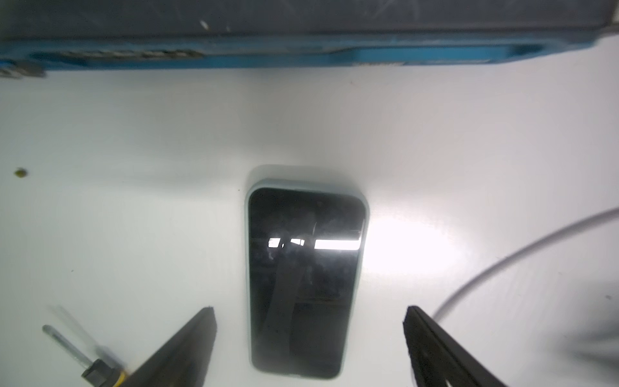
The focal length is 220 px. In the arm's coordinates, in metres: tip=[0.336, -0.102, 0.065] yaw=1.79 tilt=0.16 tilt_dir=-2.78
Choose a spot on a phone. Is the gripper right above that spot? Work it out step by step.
Phone: at (306, 221)
Going straight down, the gripper lands at: (310, 253)
Gap right in the image ≈ -0.002 m
Gap up in the image ≈ 0.021 m
Image right, in the arm's axes = (cos(yaw), sin(yaw)) = (cos(1.79), sin(1.79)) = (-0.217, 0.976)
Image up, in the arm's axes = (-sin(yaw), cos(yaw)) = (-0.976, -0.217)
Move = gap right × image right + gap up × image up = -0.002 × (-0.217, 0.976) + 0.021 × (-0.976, -0.217) = (-0.020, -0.007) m
Target = tip + move = (0.336, -0.102) + (-0.020, -0.007) = (0.316, -0.109) m
Length of the move = √((-0.020)² + (-0.007)²) = 0.021 m
Lined up (within 0.02 m)? 0.021 ≥ 0.02, so no
